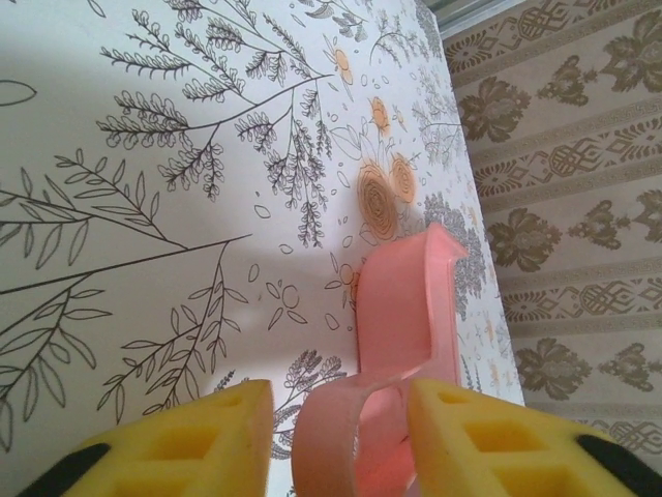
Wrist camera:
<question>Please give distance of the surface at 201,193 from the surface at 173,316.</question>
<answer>As the crow flies, the surface at 201,193 to the surface at 173,316 is 35 millimeters.</answer>
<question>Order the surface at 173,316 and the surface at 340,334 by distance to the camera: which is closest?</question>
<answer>When the surface at 173,316 and the surface at 340,334 are compared by distance to the camera, the closer is the surface at 173,316.</answer>
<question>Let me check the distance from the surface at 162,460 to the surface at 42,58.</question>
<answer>Measured in 3D, the distance from the surface at 162,460 to the surface at 42,58 is 83 millimeters.</answer>
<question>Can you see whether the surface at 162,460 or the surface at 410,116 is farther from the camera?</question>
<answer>As for the surface at 162,460 and the surface at 410,116, the farther away is the surface at 410,116.</answer>
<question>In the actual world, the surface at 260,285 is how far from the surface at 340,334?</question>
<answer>The distance from the surface at 260,285 to the surface at 340,334 is 45 millimeters.</answer>
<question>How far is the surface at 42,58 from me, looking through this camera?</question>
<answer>The surface at 42,58 sits 83 millimeters from the camera.</answer>
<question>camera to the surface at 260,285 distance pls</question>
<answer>Along the camera's viewing axis, the surface at 260,285 is 123 millimeters out.</answer>
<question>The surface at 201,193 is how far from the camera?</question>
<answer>The depth at the surface at 201,193 is 111 millimeters.</answer>
